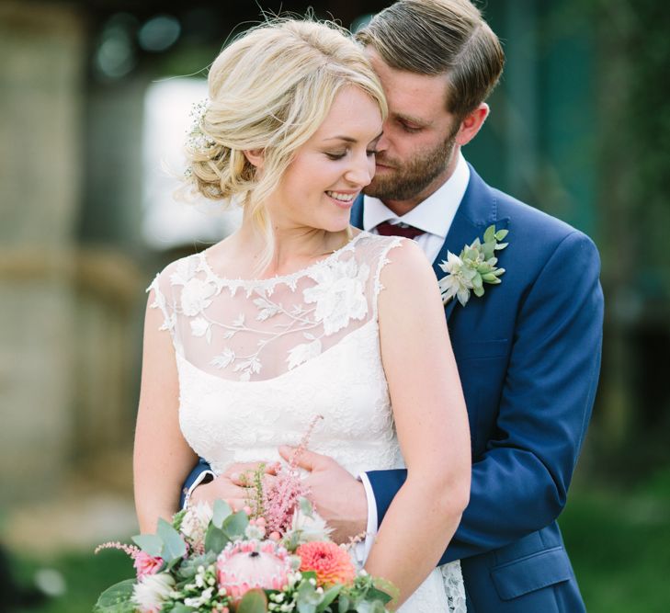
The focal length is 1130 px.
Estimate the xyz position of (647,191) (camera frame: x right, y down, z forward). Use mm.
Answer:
(2109, -775, 7613)

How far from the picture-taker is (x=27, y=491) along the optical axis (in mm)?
8211

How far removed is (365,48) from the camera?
3.02 meters

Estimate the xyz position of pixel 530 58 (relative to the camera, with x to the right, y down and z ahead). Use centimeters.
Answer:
(158, -200, 909)

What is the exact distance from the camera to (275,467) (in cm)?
262

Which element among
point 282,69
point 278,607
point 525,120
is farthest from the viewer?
point 525,120

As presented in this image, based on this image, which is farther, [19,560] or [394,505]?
[19,560]

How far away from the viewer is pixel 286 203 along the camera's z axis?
9.12 ft

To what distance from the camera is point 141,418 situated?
2900 millimetres

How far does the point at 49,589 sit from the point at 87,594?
0.85 m

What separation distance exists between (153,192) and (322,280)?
489 inches

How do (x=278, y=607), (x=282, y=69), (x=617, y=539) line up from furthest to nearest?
(x=617, y=539), (x=282, y=69), (x=278, y=607)

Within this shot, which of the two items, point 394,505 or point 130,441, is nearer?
point 394,505

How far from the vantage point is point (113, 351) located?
1009cm

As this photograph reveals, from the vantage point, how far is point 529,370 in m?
2.80

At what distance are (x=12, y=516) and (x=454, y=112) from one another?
19.6 ft

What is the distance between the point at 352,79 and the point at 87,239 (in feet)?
27.6

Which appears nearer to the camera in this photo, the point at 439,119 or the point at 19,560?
the point at 439,119

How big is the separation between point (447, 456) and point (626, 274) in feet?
21.7

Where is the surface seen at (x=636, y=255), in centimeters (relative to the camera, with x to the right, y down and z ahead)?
(240, -40, 898)

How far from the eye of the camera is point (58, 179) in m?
8.31

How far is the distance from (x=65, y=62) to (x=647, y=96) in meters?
4.21

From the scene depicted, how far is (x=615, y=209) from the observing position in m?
8.72
